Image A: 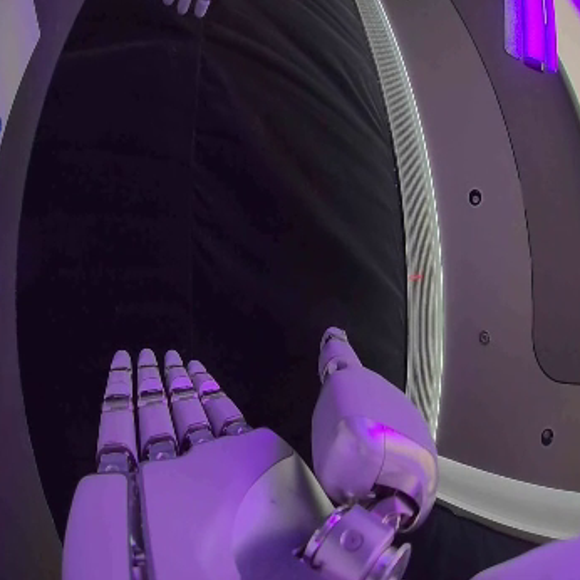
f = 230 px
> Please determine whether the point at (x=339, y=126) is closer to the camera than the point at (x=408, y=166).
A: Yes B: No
A
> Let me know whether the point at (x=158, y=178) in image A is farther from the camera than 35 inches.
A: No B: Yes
A
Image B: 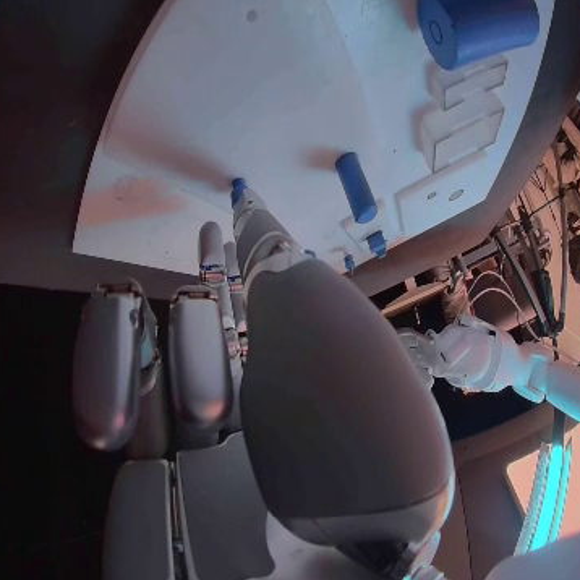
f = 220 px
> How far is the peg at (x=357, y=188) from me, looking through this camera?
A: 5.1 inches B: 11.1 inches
A
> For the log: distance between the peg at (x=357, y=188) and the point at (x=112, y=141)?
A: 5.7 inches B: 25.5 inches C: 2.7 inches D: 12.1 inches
A
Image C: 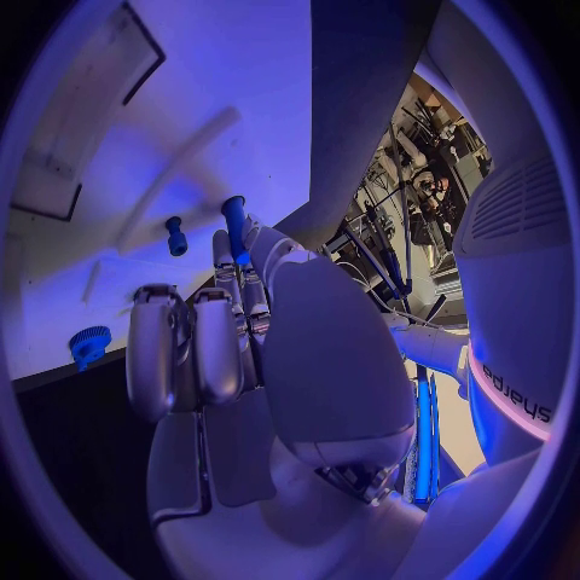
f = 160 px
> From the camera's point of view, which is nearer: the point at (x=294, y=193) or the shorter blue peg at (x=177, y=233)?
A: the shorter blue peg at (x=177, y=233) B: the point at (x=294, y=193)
A
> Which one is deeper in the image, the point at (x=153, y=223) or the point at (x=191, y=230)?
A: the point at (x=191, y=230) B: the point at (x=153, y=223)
A
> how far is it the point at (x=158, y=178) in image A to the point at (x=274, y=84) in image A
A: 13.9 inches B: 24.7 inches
B
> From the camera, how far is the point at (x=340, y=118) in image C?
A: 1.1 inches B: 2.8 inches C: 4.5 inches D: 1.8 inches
C
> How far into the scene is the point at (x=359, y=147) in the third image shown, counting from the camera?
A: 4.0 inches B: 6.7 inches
B
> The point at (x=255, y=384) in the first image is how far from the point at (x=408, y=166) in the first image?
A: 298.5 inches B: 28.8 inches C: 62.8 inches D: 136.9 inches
C
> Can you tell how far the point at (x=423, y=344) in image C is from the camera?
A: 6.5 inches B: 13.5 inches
B
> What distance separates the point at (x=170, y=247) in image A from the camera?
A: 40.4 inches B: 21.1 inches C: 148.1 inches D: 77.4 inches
B
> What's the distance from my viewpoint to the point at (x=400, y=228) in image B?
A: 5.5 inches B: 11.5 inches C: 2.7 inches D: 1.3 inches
B
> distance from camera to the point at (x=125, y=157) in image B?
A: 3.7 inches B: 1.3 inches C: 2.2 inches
A
